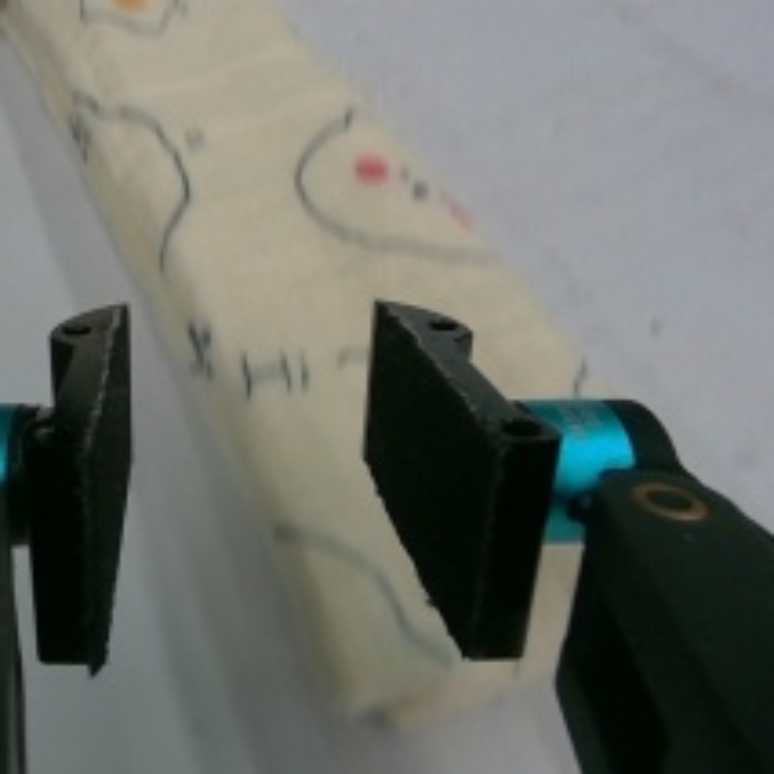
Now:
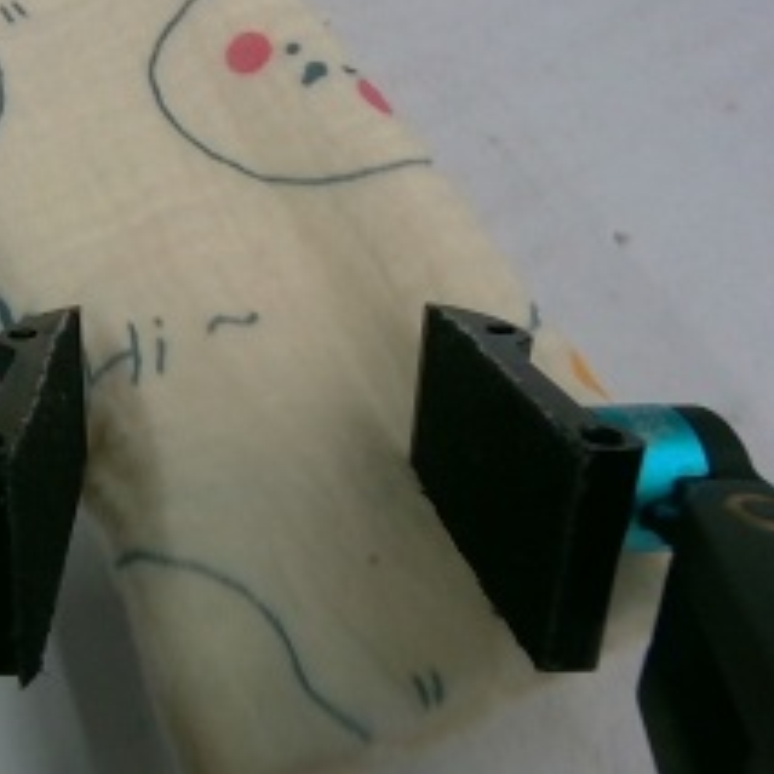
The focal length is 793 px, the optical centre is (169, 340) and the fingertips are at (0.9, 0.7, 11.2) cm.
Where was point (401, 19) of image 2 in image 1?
[480, 162]
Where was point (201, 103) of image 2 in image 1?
[335, 200]
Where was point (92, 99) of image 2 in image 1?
[255, 195]
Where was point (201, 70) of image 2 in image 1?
[335, 178]
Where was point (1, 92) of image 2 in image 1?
[188, 190]
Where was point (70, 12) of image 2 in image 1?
[239, 139]
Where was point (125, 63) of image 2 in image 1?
[279, 173]
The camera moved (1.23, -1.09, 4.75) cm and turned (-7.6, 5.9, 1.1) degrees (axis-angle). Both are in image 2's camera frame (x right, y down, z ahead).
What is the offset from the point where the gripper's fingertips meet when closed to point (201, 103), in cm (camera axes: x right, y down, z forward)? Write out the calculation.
Match in image 1: (335, 200)
Lens distortion: small
With the camera's turn undone = (335, 200) rotated by (7.6, -5.9, -1.1) degrees = (251, 89)
Disparity in x = 251 - 201 = 50 px
Pixels from centre = 251 - 169 = 82 px
Depth = (focal length × move right - pixels from centre × move ahead) / disparity = (793 × 1.23 - 82 × 4.75) / 50 = (975.39 - 389.5) / 50 = 585.89 / 50 = 11.7 cm
Right of the camera = (x - centre x) × depth / focal length = (201 - 169) × 11.7 / 793 = 0.5 cm
Down from the camera = (y - centre y) × depth / focal length = (103 - 340) × 11.7 / 793 = -3.5 cm
Offset = (right, down, depth) - fingertips = (0.5, -3.5, 11.7) - (0.9, 0.7, 11.2) = (-0.4, -4.2, 0.5) cm
Is that point where the fingertips would close? no
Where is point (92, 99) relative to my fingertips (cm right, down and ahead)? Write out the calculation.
Match in image 1: (255, 195)
Lens distortion: small
With the camera's turn undone = (255, 195) rotated by (7.6, -5.9, -1.1) degrees = (171, 83)
Disparity in x = 171 - 92 = 79 px
Pixels from centre = 171 - 169 = 2 px
Depth = (focal length × move right - pixels from centre × move ahead) / disparity = (793 × 1.23 - 2 × 4.75) / 79 = (975.39 - 9.5) / 79 = 965.89 / 79 = 12.2 cm
Right of the camera = (x - centre x) × depth / focal length = (92 - 169) × 12.2 / 793 = -1.2 cm
Down from the camera = (y - centre y) × depth / focal length = (99 - 340) × 12.2 / 793 = -3.7 cm
Offset = (right, down, depth) - fingertips = (-1.2, -3.7, 12.2) - (0.9, 0.7, 11.2) = (-2.1, -4.4, 1.0) cm
Is that point where the fingertips would close? no
